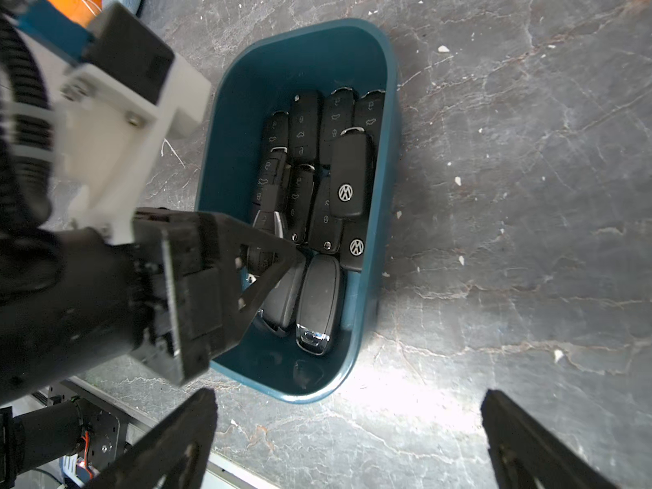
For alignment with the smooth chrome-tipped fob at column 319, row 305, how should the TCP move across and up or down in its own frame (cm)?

The gripper should go 3.0cm to the left and 5.8cm down.

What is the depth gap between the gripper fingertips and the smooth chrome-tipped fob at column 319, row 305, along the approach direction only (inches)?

4.9in forward.

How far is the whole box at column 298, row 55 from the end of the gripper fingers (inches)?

Looks like 9.4in.

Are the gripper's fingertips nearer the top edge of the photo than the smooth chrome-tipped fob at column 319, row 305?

No.

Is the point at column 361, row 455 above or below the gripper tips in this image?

The point at column 361, row 455 appears below the gripper tips in the image.

